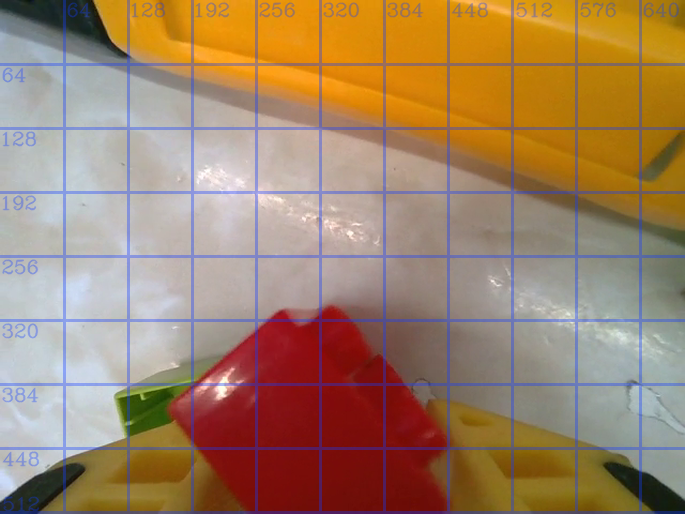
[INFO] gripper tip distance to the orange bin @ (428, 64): 73 mm
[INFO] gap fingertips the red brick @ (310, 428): 38 mm
